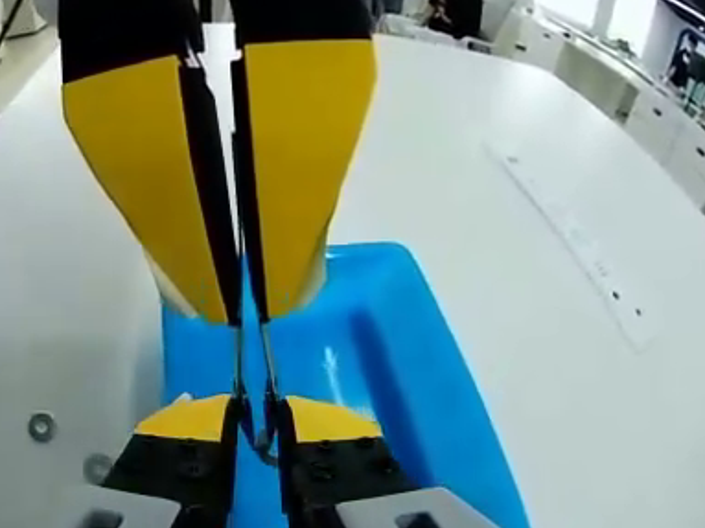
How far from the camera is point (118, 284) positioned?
200 mm

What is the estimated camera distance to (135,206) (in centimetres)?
5.4

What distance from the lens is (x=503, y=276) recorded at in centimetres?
28.6

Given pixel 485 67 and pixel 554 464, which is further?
pixel 485 67

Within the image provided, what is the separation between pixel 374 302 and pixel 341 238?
0.07m

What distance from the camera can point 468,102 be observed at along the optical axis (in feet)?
1.75

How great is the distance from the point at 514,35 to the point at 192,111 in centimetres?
375.5

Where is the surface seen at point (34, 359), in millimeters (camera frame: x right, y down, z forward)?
(-163, 58, 151)

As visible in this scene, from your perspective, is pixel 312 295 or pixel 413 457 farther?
pixel 413 457

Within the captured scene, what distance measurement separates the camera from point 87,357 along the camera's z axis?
0.542ft

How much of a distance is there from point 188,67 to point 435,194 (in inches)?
11.94

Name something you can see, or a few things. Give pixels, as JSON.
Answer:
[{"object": "tweezers", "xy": [251, 363]}]

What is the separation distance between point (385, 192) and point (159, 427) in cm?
27.3

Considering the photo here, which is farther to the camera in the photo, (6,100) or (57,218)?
(6,100)

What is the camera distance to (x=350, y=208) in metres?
0.30

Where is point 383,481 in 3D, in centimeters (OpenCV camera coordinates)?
(0.9, 4.4, 7.1)

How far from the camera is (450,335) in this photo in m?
0.17

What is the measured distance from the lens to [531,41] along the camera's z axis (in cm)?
265.8
